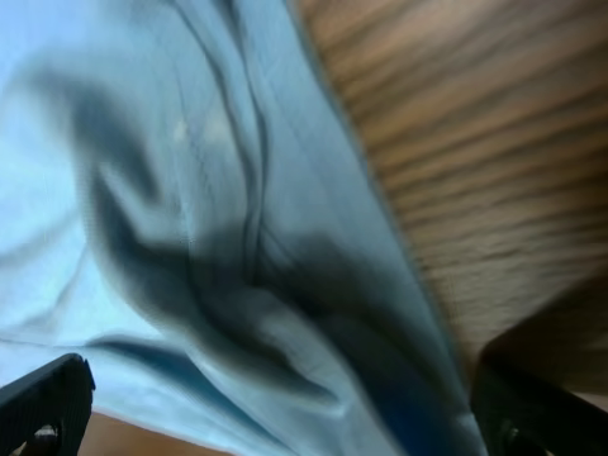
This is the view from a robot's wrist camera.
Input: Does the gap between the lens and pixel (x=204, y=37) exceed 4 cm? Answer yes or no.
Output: Yes
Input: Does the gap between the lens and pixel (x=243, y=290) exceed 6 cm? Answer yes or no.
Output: Yes
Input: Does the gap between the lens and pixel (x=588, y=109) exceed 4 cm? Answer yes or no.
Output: Yes
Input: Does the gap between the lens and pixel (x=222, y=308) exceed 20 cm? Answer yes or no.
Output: No
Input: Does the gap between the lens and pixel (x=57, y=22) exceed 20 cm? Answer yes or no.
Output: No
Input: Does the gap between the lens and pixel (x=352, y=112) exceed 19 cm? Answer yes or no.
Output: No
